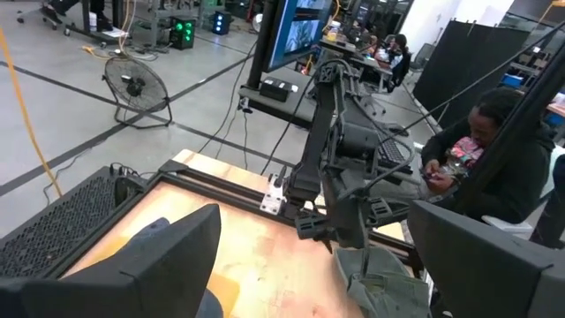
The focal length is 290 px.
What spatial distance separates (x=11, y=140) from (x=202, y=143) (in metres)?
1.385

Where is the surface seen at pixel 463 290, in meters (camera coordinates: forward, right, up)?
(0.078, 0.049, -0.035)

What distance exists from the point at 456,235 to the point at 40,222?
3.769 ft

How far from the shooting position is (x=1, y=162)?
1856mm

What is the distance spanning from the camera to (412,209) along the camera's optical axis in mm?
104

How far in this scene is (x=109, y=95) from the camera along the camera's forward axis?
3.015m

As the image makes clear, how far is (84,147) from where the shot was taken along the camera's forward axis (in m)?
2.234

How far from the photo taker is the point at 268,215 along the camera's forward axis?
0.778 m

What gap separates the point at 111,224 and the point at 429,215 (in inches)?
26.42

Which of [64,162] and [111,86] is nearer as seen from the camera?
[64,162]

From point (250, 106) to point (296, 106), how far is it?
200mm

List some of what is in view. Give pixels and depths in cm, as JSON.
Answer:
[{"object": "table", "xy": [274, 247], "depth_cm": 70.0}]

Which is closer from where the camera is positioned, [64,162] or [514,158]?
[514,158]

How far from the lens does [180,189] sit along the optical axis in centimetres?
77.7

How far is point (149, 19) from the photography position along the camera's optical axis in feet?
15.487

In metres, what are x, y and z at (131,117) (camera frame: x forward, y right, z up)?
(2.796, -1.504, 0.433)

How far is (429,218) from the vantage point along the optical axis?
0.091 metres

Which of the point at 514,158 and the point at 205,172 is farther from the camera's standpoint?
the point at 514,158
